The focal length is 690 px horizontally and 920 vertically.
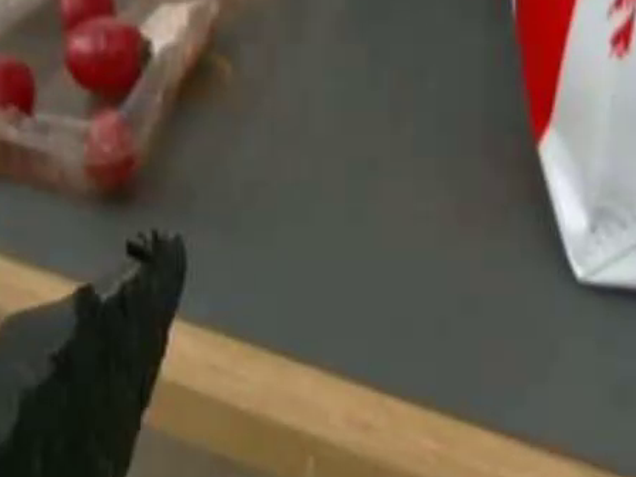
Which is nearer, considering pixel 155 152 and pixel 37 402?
pixel 37 402

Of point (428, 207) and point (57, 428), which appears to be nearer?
point (57, 428)

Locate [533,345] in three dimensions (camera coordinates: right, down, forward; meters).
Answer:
(0.075, 0.028, 0.232)

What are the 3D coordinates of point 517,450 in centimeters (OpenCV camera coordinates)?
(6.2, 4.9, 20.7)

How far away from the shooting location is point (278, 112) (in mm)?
326

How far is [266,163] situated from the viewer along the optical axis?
0.30 metres

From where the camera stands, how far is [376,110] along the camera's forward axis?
32.9cm

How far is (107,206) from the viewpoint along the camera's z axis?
11.16 inches

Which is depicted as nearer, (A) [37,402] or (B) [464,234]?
(A) [37,402]

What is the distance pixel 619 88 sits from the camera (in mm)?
218

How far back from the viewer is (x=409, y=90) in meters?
0.34

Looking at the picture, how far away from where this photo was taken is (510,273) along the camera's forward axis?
0.837ft

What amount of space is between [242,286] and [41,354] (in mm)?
167

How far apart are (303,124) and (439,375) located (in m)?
0.13

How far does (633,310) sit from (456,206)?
7.7cm

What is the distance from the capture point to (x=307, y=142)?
0.31 metres

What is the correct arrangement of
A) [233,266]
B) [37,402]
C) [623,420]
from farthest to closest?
[233,266] → [623,420] → [37,402]

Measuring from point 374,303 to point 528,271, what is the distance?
0.200 feet

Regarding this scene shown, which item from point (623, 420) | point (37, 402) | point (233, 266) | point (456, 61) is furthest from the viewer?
point (456, 61)

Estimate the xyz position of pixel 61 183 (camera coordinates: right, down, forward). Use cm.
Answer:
(-9.8, -1.6, 28.8)

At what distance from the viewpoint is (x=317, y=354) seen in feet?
0.77

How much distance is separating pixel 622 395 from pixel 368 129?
5.84 inches

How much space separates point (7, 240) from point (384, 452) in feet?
0.51
